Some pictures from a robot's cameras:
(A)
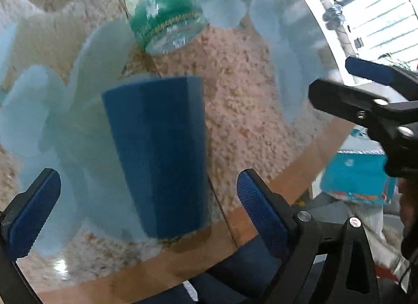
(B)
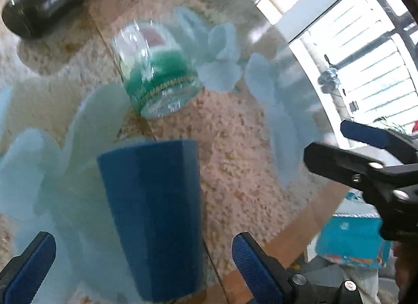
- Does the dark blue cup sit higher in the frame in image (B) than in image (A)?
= no
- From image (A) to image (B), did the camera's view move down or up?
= up
